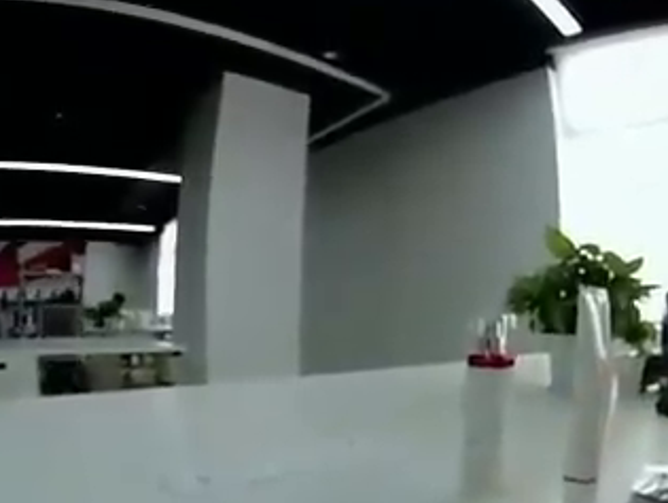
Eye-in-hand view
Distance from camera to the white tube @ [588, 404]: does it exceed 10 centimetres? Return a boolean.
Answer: True
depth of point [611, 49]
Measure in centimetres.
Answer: 214.5 centimetres
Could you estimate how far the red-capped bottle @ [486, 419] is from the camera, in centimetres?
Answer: 36.4 centimetres
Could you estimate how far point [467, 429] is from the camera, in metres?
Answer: 0.374 metres
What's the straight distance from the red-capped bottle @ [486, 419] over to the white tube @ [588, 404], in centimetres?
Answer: 9.9 centimetres
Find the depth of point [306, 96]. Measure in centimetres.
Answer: 333.9 centimetres
